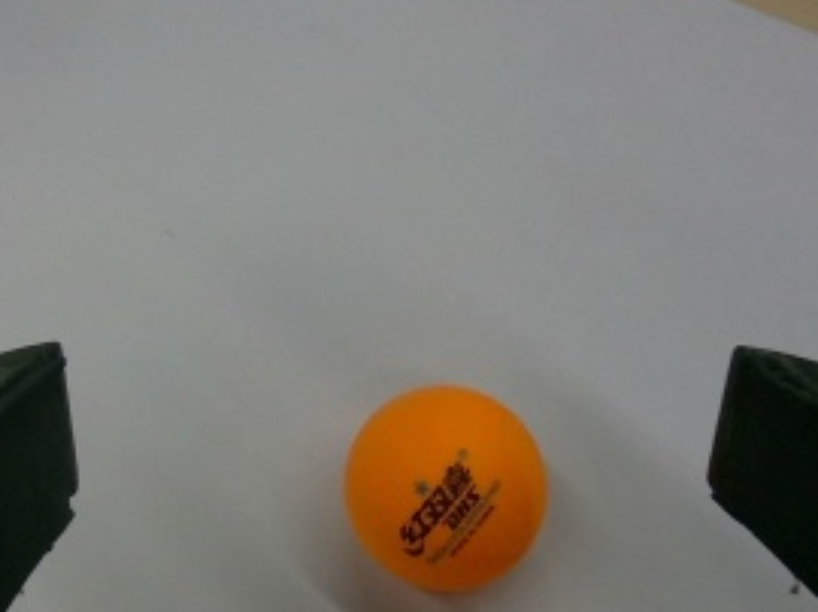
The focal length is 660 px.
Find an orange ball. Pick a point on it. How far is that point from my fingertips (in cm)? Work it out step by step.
Where the fingertips would meet: pixel (386, 376), depth ~ 11.2 cm
Orange ball: pixel (446, 471), depth ~ 11.4 cm
Ahead = object depth - fingertip depth = 11.4 - 11.2 = 0.2 cm
Right of the fingertips ~ 1.1 cm
Down from the fingertips ~ 1.6 cm
Total distance = sqrt(ahead**2 + right**2 + down**2) = sqrt(0.2**2 + 1.1**2 + 1.6**2) = 2.0 cm
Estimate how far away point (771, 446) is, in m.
0.08
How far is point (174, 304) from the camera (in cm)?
17.5
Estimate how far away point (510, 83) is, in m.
0.23
